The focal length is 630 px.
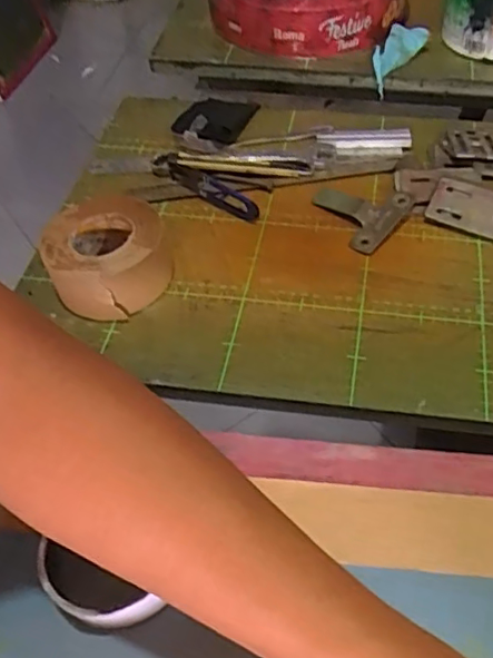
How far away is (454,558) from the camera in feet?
1.129

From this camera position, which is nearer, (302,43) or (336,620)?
(336,620)

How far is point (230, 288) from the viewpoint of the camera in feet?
1.817

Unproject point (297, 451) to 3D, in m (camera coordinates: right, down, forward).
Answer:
(0.033, 0.079, 0.403)

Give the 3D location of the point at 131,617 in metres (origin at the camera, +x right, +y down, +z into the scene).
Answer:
(-0.060, 0.153, 0.337)

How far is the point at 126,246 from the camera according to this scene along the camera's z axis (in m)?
0.529

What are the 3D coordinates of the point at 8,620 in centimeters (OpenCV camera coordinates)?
(-13.1, 16.2, 35.9)

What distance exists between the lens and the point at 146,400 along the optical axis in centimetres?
28.7

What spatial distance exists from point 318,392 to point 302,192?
0.790 ft

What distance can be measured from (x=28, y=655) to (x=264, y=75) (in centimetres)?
67.3

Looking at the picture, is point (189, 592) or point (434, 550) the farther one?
point (434, 550)

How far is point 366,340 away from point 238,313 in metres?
0.111

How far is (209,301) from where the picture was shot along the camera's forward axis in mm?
554

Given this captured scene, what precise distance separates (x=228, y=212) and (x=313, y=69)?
0.930 ft

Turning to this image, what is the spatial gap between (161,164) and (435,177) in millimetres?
274

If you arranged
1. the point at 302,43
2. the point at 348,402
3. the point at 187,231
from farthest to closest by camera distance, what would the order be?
the point at 302,43 > the point at 187,231 > the point at 348,402

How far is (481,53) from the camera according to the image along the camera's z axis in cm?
76.0

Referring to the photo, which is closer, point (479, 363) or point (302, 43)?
point (479, 363)

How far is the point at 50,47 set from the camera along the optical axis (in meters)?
2.621

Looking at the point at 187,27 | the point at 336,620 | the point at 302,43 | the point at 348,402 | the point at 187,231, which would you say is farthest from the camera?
the point at 187,27

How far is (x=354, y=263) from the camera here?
22.36 inches

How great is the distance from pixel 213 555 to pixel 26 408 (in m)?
0.097

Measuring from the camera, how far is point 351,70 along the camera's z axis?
780 mm
